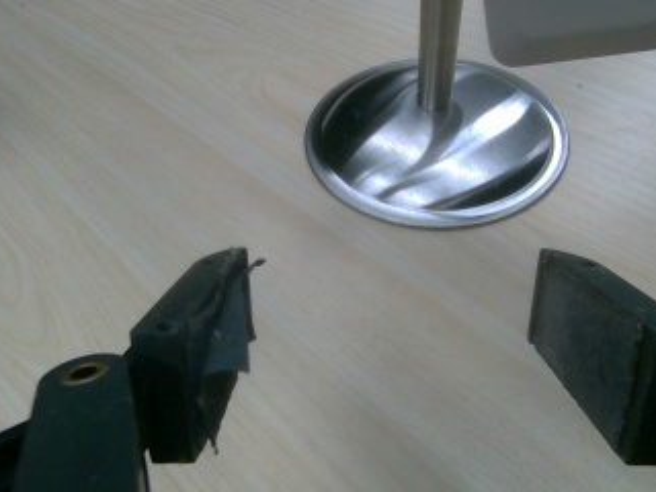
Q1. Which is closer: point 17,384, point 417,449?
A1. point 417,449

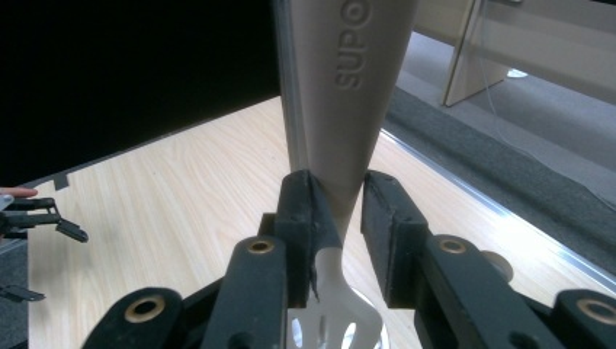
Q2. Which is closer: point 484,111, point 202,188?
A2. point 202,188

